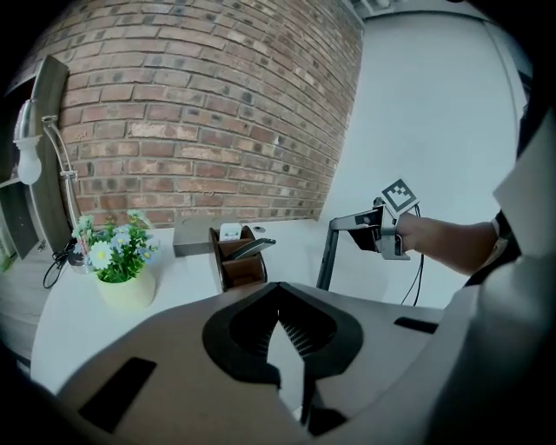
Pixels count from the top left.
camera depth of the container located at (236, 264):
27 centimetres
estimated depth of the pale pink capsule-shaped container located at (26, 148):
Pale pink capsule-shaped container not visible
